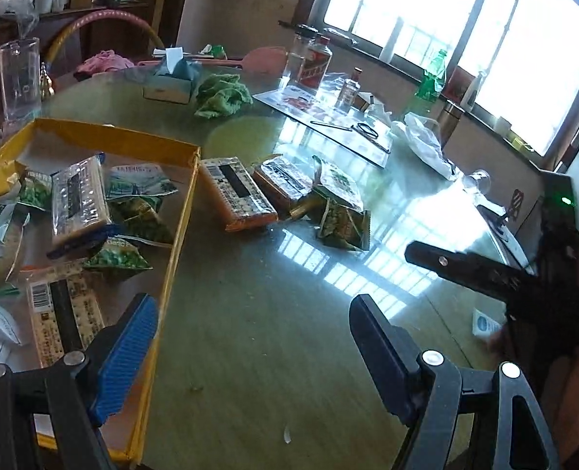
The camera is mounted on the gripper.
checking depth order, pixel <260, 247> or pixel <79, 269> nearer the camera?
pixel <79, 269>
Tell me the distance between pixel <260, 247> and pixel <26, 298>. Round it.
24 centimetres
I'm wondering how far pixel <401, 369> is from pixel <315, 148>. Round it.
47 centimetres
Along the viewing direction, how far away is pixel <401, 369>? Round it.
8 centimetres
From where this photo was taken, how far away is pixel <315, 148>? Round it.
51 centimetres
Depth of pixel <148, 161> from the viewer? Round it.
31 centimetres
